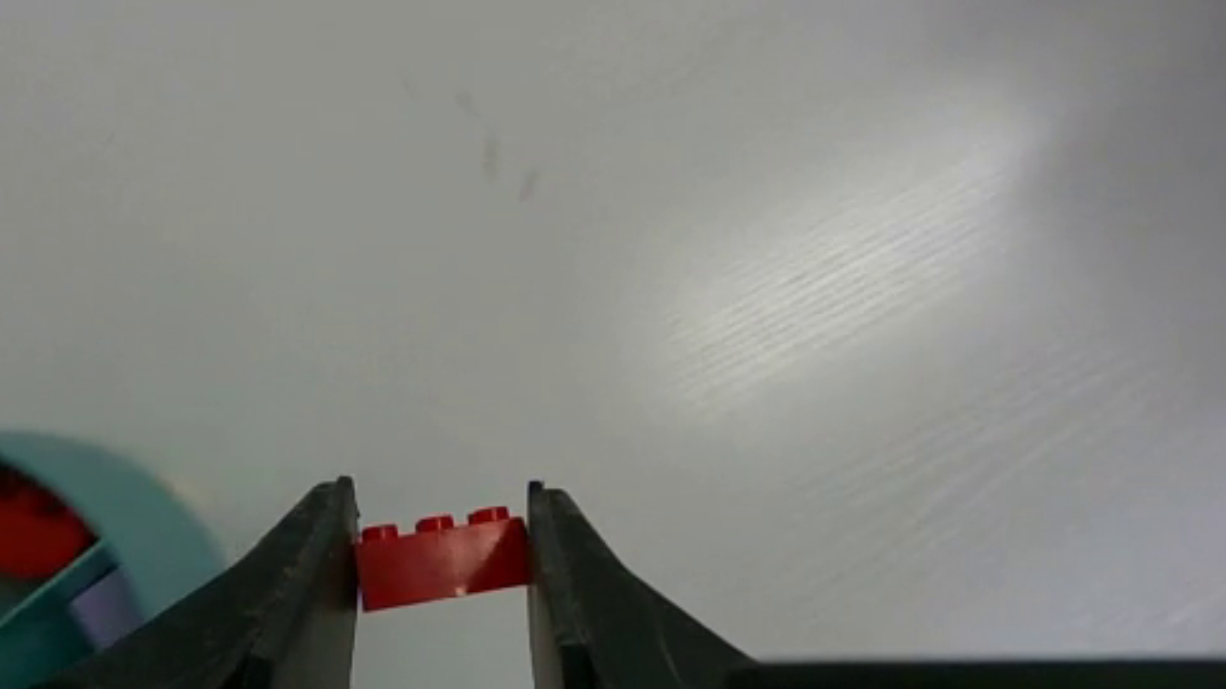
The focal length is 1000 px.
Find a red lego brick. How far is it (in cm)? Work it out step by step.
Location: (447, 561)
Edge pixels: (437, 518), (449, 596)
Span in the image = √((449 - 437)² + (596 - 518)²) = 79 px
Actual span ≈ 1.1 cm
Depth = focal length · actual span / span in the image = 1000 · 1.1 / 79 = 13.9 cm
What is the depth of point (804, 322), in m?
0.342
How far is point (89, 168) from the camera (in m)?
0.359
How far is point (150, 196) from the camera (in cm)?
35.7
